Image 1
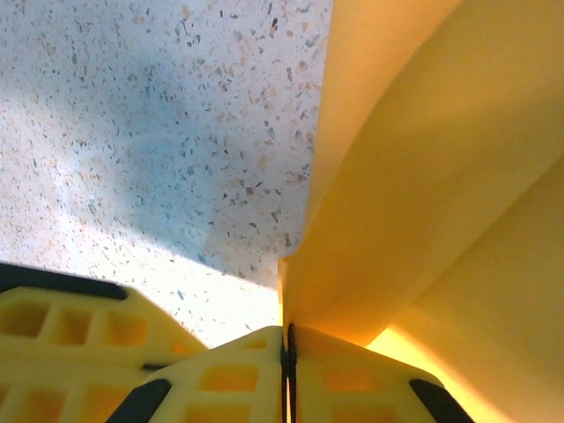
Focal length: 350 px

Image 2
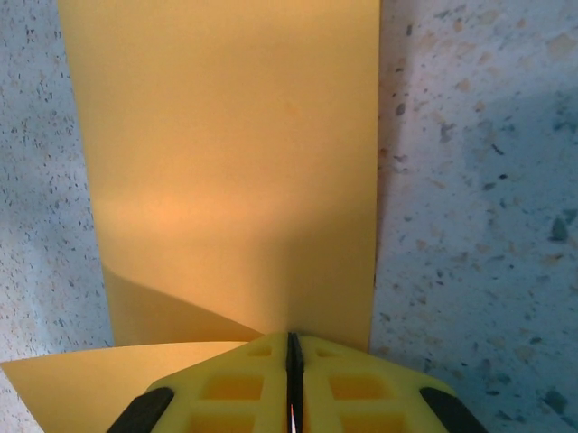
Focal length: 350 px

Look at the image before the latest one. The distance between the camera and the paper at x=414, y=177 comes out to 0.083 metres.
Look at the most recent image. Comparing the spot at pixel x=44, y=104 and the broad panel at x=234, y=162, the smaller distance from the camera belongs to the broad panel at x=234, y=162.
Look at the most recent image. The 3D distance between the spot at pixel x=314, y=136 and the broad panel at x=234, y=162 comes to 0.023 metres.
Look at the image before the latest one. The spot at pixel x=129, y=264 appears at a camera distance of 0.173 metres.
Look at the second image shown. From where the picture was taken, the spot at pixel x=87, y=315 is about 0.153 metres away.
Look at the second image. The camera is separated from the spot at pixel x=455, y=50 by 0.064 metres.
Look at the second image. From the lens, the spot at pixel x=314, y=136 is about 0.079 metres away.
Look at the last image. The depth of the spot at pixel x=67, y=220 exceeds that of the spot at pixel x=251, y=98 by 0.064 metres.
